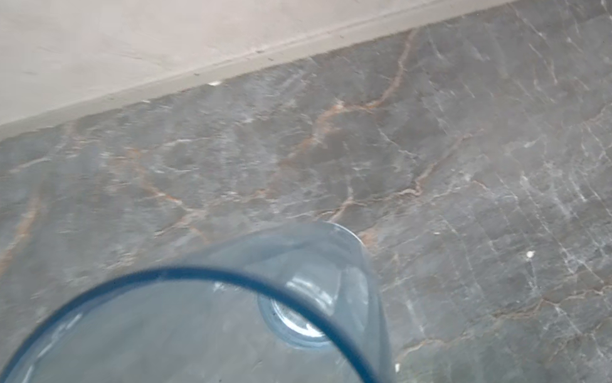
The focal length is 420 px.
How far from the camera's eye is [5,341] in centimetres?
40.3

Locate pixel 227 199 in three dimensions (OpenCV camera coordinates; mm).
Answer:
(-54, 5, 335)

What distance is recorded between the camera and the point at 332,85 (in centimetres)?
31.2

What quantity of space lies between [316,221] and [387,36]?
0.136 metres

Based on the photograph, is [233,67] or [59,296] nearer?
[233,67]

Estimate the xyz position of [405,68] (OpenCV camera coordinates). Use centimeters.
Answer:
(7.1, -8.2, 28.9)

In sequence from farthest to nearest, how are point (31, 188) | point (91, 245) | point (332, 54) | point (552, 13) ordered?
point (31, 188) → point (91, 245) → point (332, 54) → point (552, 13)

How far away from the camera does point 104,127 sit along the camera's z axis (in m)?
0.397

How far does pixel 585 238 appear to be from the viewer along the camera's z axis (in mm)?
225

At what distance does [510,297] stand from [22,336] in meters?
0.378

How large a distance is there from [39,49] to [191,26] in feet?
0.375

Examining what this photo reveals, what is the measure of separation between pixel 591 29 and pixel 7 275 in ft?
1.595

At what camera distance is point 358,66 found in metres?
0.305

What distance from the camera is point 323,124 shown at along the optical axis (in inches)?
12.21

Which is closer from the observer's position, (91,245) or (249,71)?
(249,71)

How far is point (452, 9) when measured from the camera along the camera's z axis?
0.923 ft

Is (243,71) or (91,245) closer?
(243,71)

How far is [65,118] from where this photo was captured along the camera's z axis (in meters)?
0.416

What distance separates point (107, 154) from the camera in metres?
0.390

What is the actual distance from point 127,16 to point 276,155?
0.133 meters

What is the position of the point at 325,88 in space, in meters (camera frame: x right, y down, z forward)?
(0.016, -0.072, 0.314)

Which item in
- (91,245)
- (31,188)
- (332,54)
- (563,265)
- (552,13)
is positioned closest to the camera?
(563,265)

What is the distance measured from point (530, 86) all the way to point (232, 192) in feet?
0.734
